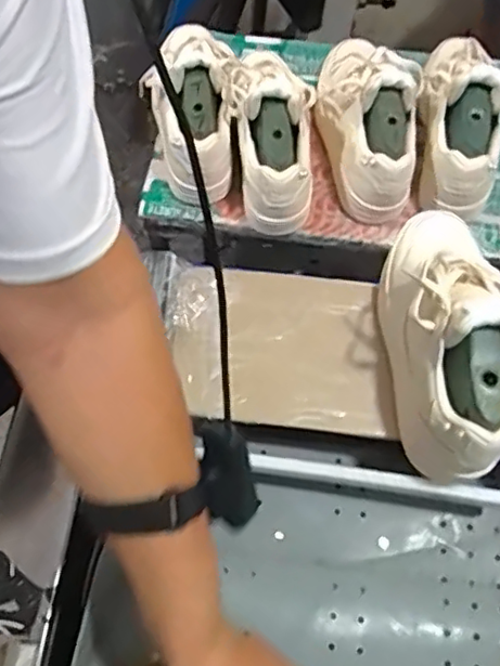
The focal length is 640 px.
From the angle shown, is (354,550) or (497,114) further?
(497,114)

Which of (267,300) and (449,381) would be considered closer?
(449,381)

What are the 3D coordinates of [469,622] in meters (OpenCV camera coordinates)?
(0.195, 0.260, 0.584)

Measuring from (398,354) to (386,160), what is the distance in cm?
23.2

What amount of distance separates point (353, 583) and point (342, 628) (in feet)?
0.133

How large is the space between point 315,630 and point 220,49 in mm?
670

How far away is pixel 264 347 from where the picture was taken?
639 mm

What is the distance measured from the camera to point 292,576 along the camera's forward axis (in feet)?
1.968

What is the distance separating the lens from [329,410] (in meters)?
0.607

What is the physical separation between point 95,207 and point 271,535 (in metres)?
0.407

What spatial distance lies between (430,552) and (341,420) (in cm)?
15.2

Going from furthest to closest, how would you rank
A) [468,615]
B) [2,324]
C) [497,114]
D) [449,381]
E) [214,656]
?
[497,114] → [468,615] → [449,381] → [214,656] → [2,324]

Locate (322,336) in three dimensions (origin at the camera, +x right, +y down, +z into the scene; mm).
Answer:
(72, 4, 646)

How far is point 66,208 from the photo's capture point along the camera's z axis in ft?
0.981

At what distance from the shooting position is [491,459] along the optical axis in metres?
0.509

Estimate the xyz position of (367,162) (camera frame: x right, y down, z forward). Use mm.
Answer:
(129, -188, 726)

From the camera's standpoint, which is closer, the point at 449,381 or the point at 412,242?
the point at 449,381

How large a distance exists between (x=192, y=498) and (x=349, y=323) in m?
0.299

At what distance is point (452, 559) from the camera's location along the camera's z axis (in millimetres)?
611

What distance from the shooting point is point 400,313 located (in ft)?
1.985

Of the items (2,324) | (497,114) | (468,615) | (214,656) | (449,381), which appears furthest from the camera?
(497,114)

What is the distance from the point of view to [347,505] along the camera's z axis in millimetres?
629

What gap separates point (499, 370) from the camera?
51.0cm
